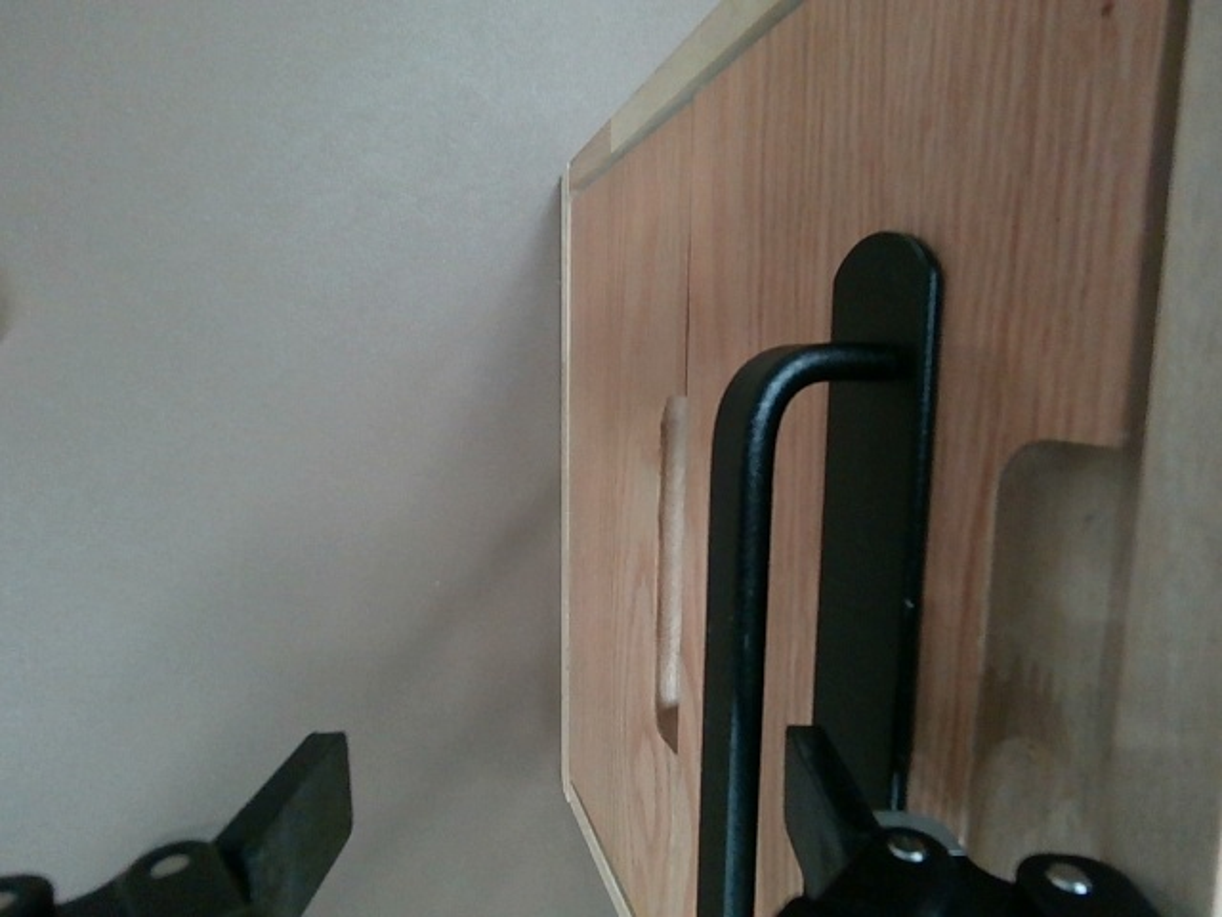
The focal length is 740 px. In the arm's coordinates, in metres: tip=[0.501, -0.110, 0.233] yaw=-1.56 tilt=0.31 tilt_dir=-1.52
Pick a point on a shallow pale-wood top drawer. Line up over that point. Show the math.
Shallow pale-wood top drawer: at (995, 285)
Where the gripper would land: (457, 510)
Gap right in the image ≈ 0.057 m
Gap up in the image ≈ 0.087 m
Image right, in the arm's axes = (cos(yaw), sin(yaw)) = (cos(-1.56), sin(-1.56)) = (0.011, -1.000)
Image up, in the arm's axes = (-sin(yaw), cos(yaw)) = (1.000, 0.011)
Move = gap right · image right + gap up · image up = 0.057 · (0.011, -1.000) + 0.087 · (1.000, 0.011) = (0.088, -0.056) m
Goal = tip + move = (0.501, -0.110) + (0.088, -0.056) = (0.589, -0.166) m
Length of the move = √(0.088² + (-0.056)²) = 0.104 m
Lined up to begin with (within 0.02 m)? 0.104 ≥ 0.02, so no
